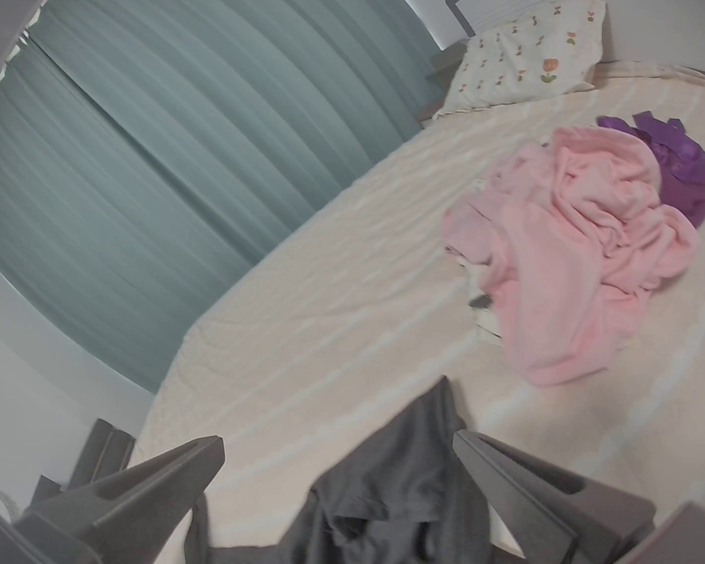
The surface at (211, 388) and the surface at (456, 211): distance in centimeters?
64 cm
Going by depth from the camera, is the surface at (456, 211) the nearer one relative to the surface at (318, 300)? True or false?
true
Distance of the surface at (211, 388) from the lens in centimeters?
53 cm
The surface at (258, 453) is how far from the surface at (338, 222) in centimeters?
67 cm
Camera distance of the surface at (258, 453) in centimeters?
29 cm
I'd like the distance from the camera to the surface at (443, 368). (in centimeters)
24 cm
